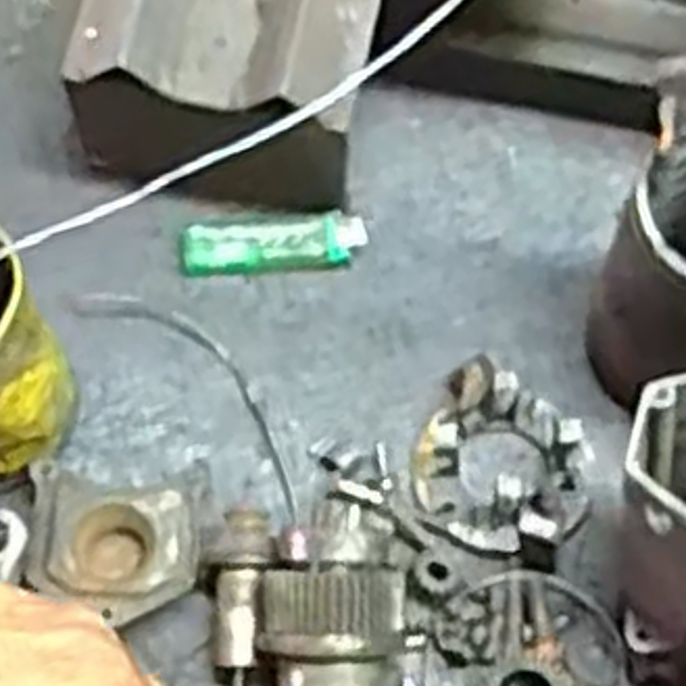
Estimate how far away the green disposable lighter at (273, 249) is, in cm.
62.2
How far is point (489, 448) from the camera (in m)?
0.547
